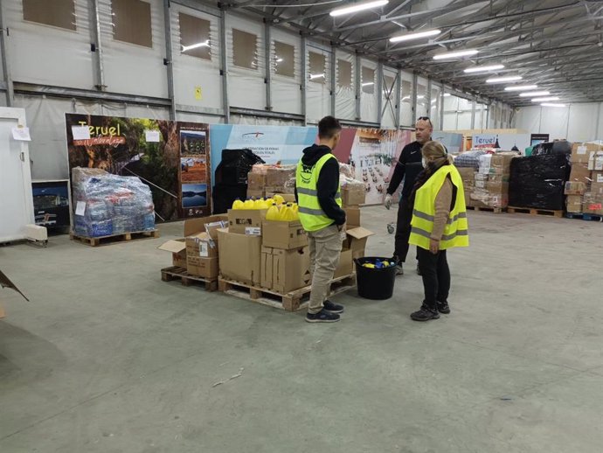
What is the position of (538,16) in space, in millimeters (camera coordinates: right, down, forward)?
(6516, -5772, 12078)

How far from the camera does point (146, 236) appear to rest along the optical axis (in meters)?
7.51

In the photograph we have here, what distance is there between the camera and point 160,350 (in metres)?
3.18

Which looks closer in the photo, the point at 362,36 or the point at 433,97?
the point at 362,36

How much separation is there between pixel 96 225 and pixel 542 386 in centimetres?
624

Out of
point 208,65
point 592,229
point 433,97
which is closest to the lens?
point 592,229

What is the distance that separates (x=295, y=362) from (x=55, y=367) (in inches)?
62.8

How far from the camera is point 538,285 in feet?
15.9

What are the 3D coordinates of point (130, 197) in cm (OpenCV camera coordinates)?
(-277, -48, 714)

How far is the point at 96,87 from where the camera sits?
8.48 meters

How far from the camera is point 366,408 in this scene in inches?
95.5

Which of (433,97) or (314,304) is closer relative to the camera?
(314,304)

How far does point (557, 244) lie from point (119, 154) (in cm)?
781

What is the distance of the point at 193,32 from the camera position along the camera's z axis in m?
10.2

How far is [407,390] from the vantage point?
103 inches

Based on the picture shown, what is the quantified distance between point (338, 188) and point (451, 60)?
50.4ft

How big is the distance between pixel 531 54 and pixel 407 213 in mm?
15096

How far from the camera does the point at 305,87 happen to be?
43.0ft

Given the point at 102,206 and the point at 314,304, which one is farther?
the point at 102,206

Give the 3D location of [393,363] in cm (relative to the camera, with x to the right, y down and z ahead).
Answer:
(63, 93, 298)

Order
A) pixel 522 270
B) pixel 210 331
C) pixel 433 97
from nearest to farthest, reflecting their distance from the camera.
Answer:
pixel 210 331, pixel 522 270, pixel 433 97

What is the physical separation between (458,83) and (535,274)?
18.3 m

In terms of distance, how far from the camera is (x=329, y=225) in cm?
355
